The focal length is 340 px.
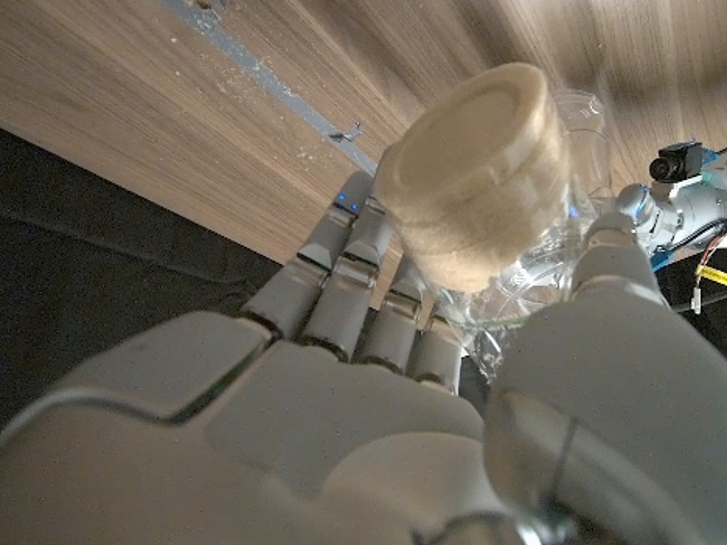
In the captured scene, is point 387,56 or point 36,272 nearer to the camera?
point 387,56

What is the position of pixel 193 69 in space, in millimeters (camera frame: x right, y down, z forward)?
(-169, -192, 395)

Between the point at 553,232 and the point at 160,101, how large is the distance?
45.9 cm

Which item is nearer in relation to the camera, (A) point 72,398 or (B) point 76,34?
(A) point 72,398

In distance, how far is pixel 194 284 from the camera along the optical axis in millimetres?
550

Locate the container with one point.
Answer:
(578, 124)

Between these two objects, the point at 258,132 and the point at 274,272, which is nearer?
the point at 258,132

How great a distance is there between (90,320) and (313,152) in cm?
31.5

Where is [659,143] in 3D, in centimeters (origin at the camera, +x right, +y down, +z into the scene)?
(41.3, -16.8, 42.6)

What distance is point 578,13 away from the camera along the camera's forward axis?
12.57 inches

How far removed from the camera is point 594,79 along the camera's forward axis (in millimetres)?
368

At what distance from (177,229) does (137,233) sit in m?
0.05

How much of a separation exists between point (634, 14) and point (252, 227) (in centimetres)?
55.1

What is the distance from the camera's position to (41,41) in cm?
38.6

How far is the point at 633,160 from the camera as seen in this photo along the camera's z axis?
451 millimetres

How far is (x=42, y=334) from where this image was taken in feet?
1.40

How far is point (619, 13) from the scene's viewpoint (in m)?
0.32

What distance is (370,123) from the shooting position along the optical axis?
43.1cm
